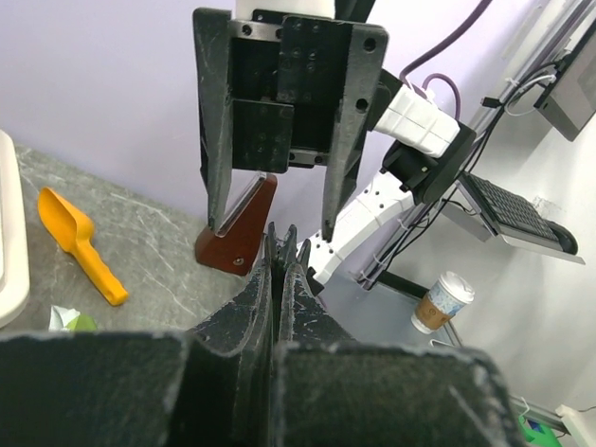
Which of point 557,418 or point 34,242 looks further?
point 557,418

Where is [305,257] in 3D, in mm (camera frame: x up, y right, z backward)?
(-50, 11, -555)

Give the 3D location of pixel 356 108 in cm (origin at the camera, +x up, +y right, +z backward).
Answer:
(6.6, 3.4, -21.2)

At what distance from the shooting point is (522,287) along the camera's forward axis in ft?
3.576

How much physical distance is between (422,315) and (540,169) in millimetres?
457

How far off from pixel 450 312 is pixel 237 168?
2.397 ft

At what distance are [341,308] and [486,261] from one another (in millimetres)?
513

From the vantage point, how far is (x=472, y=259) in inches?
41.17

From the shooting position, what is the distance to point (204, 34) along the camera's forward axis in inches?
7.94

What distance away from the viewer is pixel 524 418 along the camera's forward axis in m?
0.805

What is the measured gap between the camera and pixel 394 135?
0.443 meters

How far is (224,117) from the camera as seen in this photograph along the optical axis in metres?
0.206

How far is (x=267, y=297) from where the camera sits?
0.343 ft

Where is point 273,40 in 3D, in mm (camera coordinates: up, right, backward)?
(110, -15, -223)

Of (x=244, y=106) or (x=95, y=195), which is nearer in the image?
(x=244, y=106)

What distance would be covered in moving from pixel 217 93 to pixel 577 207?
106.3 cm

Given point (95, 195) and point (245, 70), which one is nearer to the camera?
point (245, 70)

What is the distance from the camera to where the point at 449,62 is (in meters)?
0.727

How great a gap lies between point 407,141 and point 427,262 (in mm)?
661

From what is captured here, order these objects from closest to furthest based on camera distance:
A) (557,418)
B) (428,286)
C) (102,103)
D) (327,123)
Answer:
1. (327,123)
2. (102,103)
3. (557,418)
4. (428,286)

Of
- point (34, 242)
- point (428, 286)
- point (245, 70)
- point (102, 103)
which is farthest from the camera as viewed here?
point (428, 286)

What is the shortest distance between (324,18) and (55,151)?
76.2 centimetres

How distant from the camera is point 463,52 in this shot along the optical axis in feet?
2.359
